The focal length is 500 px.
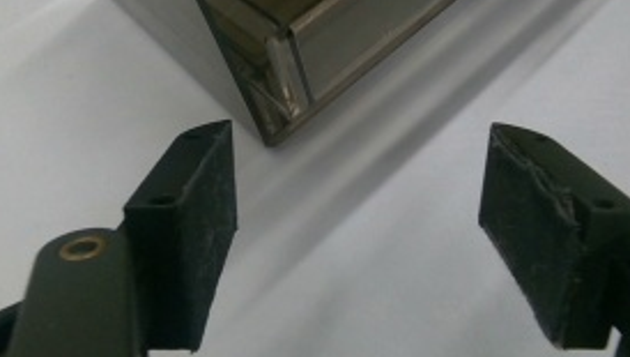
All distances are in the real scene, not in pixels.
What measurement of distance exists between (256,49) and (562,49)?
0.388ft

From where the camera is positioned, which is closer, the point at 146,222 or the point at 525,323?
the point at 146,222

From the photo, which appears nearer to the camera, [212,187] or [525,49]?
[212,187]

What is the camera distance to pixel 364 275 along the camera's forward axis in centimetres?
15.4

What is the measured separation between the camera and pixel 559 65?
0.179 meters

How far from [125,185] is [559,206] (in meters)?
0.152

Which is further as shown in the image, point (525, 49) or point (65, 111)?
point (65, 111)

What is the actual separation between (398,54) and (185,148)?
0.394 ft

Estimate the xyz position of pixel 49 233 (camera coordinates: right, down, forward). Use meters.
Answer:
(-0.095, 0.020, 0.180)

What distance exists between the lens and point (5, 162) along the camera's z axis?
0.200 m

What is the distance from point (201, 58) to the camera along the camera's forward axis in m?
0.166

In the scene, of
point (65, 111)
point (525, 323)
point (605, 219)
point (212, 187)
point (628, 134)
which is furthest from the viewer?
point (65, 111)

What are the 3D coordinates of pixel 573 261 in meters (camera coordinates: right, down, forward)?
(0.040, 0.013, 0.075)

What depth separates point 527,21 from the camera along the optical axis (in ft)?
0.625

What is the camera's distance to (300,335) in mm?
149

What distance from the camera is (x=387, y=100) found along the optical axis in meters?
0.184

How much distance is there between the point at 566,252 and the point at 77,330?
70 millimetres

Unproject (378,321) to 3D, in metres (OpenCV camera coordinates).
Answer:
(0.019, 0.042, 0.147)

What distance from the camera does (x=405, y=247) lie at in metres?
0.156

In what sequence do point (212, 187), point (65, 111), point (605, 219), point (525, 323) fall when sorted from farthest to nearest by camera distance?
point (65, 111) > point (525, 323) > point (212, 187) > point (605, 219)

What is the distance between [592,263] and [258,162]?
124 millimetres

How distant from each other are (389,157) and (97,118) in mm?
119

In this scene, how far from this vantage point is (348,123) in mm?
182
